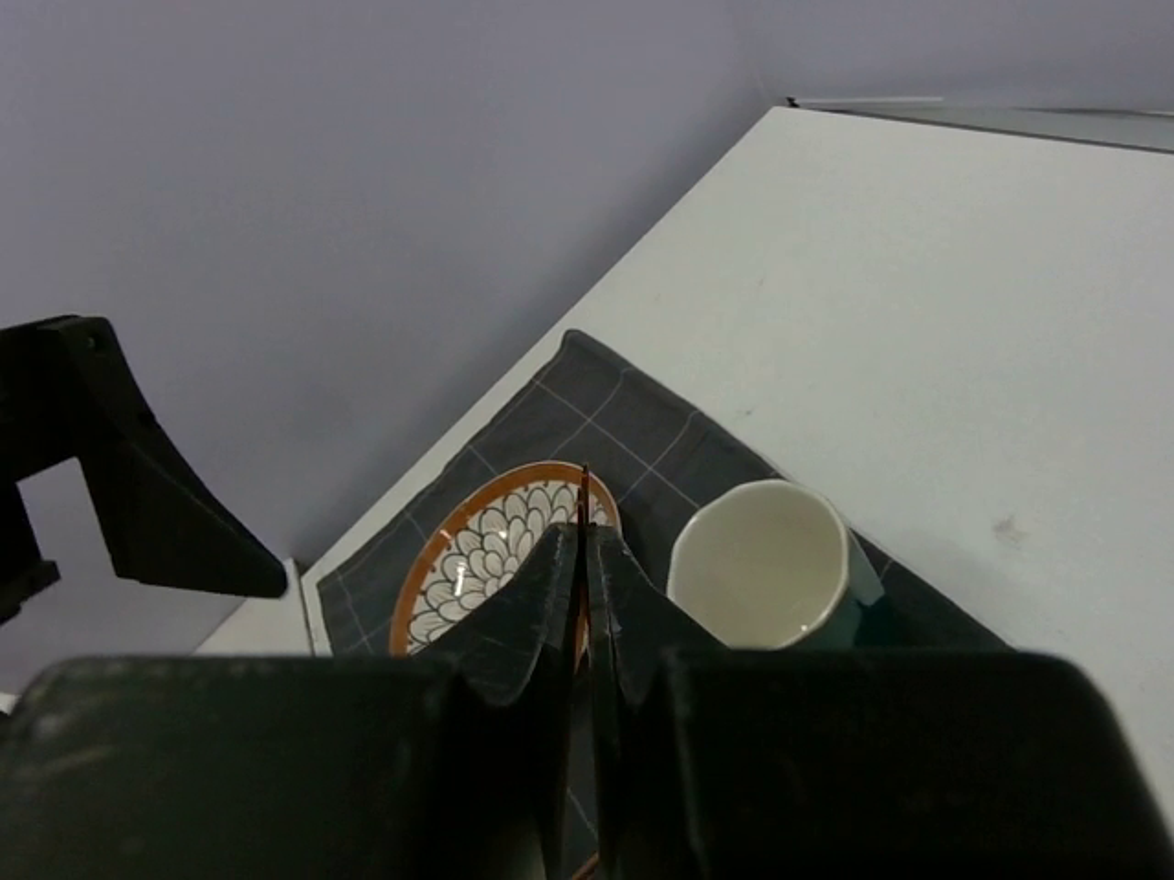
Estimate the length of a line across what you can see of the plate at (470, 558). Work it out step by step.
True size ≈ 18.6 cm
Edge pixels: (390, 632), (567, 464)
Size in the image = √((567 - 390)² + (632 - 464)²) = 244 px
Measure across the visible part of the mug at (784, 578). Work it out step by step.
True size ≈ 8.6 cm
Edge pixels: (697, 513), (857, 633)
Size in the image = √((857 - 697)² + (633 - 513)²) = 200 px
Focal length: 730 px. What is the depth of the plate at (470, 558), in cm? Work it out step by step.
Distance from the camera = focal length · true size / size in the image = 730 · 18.6 / 244 = 55.6 cm
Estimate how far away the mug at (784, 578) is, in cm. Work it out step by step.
Distance from the camera = focal length · true size / size in the image = 730 · 8.6 / 200 = 31.4 cm
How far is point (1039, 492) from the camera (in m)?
0.369
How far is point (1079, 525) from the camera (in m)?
0.348
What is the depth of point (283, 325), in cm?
67.6
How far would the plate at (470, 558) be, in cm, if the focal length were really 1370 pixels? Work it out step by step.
Distance from the camera = focal length · true size / size in the image = 1370 · 18.6 / 244 = 104.4 cm
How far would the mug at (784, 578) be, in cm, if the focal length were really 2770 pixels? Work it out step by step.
Distance from the camera = focal length · true size / size in the image = 2770 · 8.6 / 200 = 119.1 cm
